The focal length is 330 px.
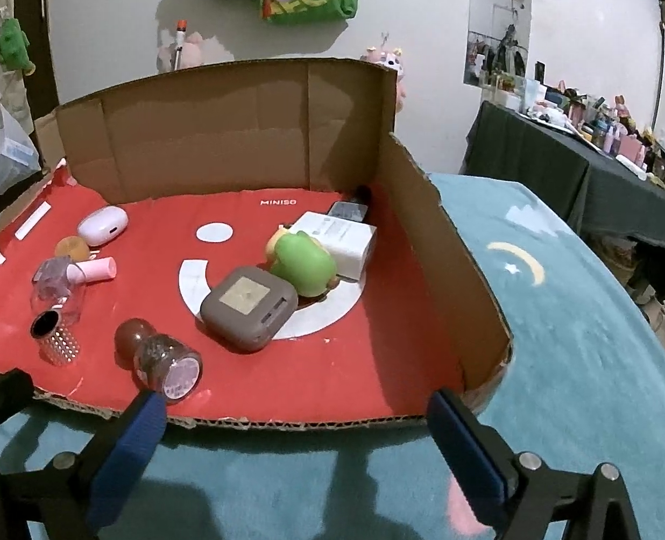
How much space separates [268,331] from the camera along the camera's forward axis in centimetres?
17.5

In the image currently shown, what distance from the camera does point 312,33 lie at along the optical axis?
38.90 inches

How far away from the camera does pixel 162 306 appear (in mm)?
200

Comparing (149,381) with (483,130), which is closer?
(149,381)

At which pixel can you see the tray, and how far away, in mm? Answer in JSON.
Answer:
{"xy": [450, 260], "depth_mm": 162}

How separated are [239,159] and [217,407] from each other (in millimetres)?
246

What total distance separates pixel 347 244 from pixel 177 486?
17.9cm

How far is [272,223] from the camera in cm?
29.1

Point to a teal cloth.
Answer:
(589,356)

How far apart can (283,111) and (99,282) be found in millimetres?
223

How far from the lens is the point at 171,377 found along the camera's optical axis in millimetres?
139

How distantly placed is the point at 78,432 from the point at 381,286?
0.212 meters

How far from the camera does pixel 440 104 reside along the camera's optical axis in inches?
46.30

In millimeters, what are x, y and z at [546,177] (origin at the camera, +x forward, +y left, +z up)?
(808, -642, 285)

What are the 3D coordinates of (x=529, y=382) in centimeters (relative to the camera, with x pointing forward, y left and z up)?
(17.4, -12.7, -6.7)

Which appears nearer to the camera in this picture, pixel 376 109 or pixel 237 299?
pixel 237 299

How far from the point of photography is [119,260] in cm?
23.6

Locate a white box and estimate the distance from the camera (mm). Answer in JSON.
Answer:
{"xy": [338, 243], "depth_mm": 224}

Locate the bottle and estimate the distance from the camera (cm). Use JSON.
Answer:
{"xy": [160, 362], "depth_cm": 13.8}

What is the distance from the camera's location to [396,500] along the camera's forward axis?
12.1cm

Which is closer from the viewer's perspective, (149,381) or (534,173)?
(149,381)
